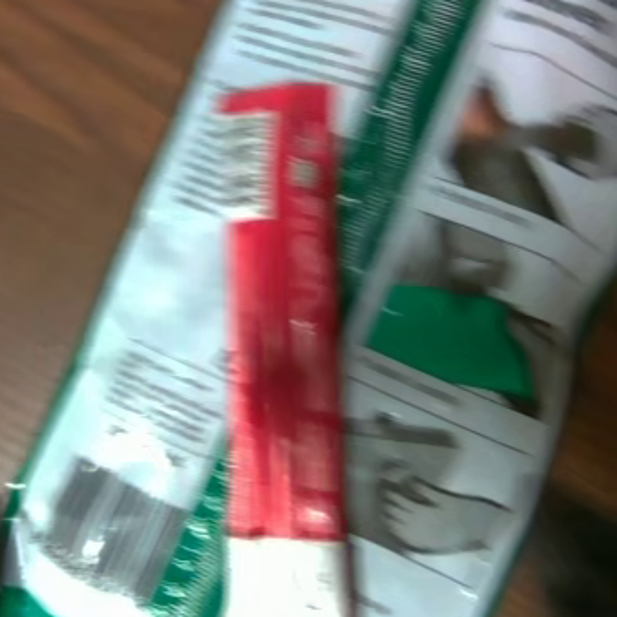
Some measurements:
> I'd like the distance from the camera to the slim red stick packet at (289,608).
15.6cm
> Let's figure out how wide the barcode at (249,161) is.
1.4cm
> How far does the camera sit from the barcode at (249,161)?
16.0cm
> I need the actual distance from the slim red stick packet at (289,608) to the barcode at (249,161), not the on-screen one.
12.0cm
